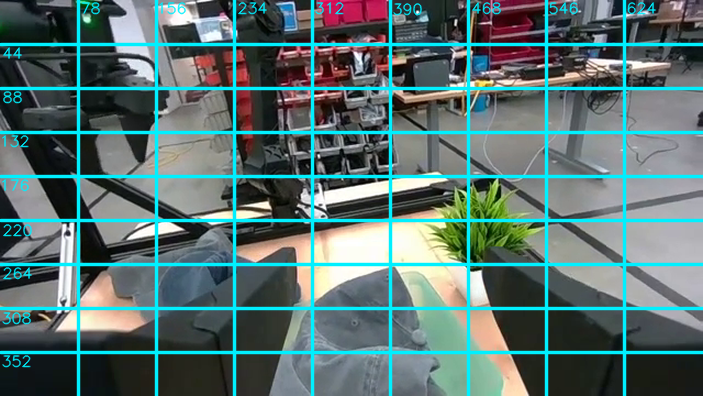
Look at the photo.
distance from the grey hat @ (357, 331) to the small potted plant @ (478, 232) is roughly 0.19 meters
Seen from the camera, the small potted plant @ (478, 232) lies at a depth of 0.43 meters.
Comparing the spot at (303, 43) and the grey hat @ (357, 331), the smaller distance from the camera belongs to the grey hat @ (357, 331).
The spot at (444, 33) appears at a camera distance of 4.76 meters.
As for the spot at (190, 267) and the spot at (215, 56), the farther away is the spot at (215, 56).
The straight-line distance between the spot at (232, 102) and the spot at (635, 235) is 2.71 meters.
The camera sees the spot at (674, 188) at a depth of 2.45 meters.
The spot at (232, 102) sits 2.53 meters from the camera.
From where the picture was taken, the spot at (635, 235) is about 2.02 meters away.
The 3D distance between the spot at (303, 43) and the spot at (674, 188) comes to 2.72 meters.
